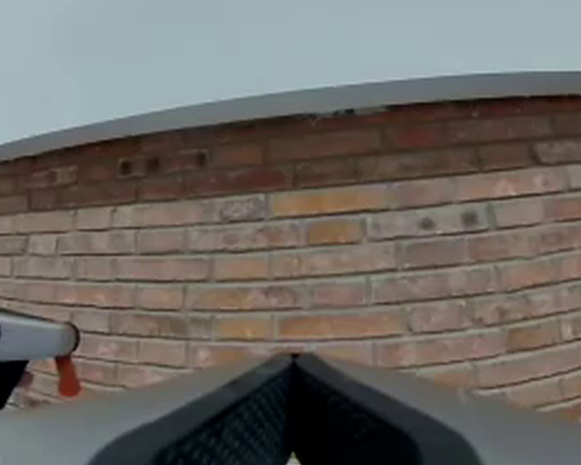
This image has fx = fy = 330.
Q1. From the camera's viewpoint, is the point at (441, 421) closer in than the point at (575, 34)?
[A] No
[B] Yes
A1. B

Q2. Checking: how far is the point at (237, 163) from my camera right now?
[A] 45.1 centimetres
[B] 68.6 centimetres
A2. B

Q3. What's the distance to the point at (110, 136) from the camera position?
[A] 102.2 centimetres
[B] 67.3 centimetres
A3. B

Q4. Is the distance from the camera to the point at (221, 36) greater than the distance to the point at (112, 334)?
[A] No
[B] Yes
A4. A

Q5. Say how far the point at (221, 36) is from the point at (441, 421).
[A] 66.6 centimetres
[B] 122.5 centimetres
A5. A

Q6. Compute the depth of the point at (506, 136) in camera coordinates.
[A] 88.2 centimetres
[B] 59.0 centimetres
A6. B

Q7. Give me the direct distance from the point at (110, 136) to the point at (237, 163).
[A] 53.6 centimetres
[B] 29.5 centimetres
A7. B

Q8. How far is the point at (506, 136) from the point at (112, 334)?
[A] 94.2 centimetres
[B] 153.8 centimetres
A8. A

